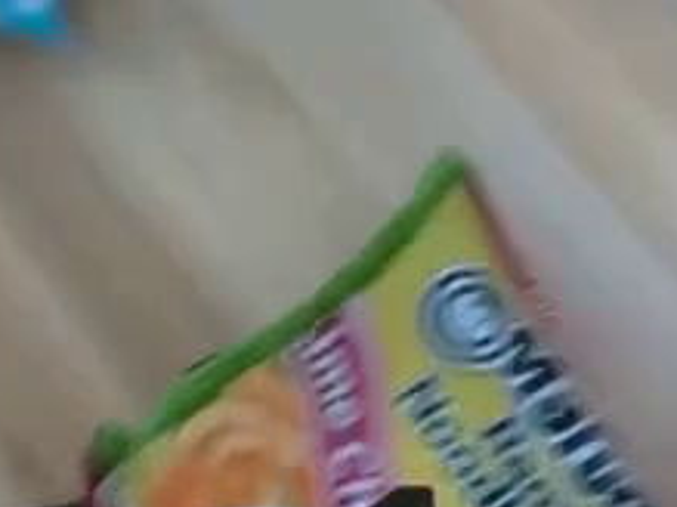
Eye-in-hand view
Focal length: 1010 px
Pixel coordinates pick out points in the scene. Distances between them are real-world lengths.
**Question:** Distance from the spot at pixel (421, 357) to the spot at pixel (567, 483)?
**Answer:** It comes to 1.6 inches.

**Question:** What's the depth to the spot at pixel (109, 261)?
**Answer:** Around 11.5 inches.

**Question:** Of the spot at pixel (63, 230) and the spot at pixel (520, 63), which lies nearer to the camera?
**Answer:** I'd say the spot at pixel (520, 63).

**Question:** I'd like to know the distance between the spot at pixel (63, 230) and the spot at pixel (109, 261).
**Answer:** It's about 0.7 inches.

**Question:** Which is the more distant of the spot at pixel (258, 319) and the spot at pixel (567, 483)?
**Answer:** The spot at pixel (258, 319) is the more distant one.

